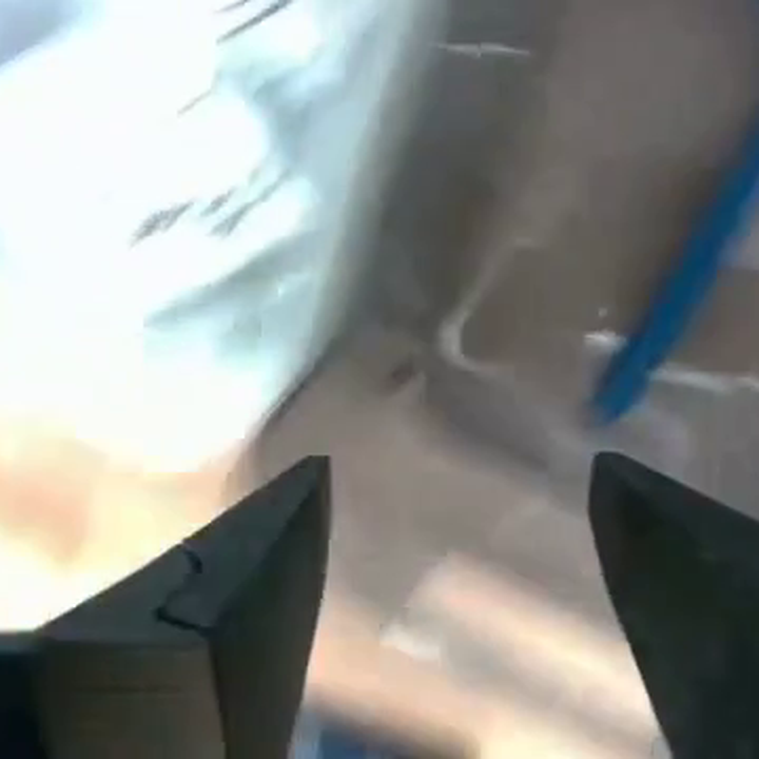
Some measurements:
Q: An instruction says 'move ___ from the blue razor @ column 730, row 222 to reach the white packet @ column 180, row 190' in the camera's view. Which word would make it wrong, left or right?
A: right
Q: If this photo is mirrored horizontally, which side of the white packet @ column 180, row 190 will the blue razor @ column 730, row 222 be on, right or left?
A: left
